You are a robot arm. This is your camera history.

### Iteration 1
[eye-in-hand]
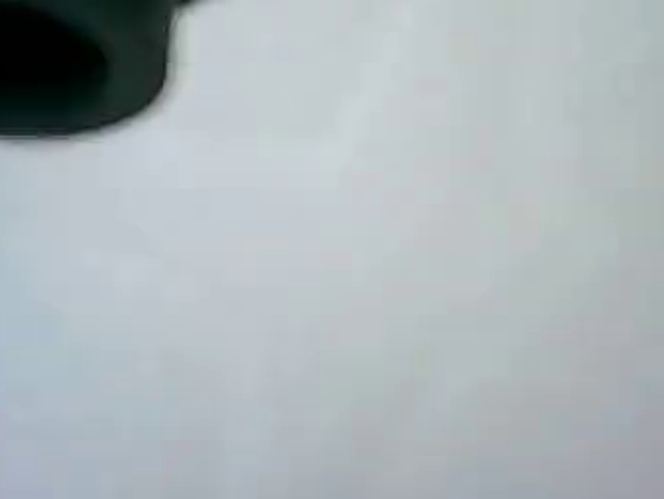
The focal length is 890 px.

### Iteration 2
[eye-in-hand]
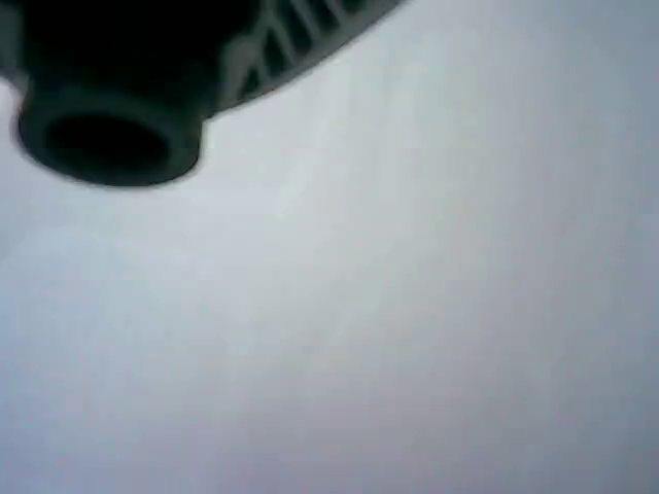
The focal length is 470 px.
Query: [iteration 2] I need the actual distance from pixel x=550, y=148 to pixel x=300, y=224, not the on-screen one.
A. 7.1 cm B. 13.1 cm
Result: B
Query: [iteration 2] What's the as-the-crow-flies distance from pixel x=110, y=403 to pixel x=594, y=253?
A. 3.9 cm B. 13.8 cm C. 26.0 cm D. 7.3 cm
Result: C
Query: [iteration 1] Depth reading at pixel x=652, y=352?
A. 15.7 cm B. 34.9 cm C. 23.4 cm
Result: C
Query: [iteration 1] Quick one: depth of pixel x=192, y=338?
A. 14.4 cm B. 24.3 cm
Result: B
